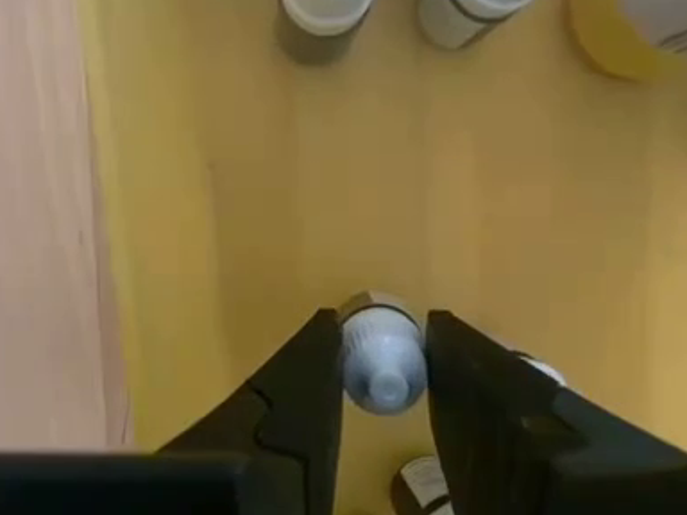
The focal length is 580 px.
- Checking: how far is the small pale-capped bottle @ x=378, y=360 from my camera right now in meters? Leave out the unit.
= 0.096
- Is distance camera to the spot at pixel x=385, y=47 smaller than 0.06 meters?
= nope
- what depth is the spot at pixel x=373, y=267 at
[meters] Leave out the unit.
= 0.145
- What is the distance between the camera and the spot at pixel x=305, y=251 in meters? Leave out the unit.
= 0.142
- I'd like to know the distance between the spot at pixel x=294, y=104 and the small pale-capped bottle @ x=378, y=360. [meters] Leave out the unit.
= 0.071
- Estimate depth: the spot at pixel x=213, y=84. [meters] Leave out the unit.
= 0.136
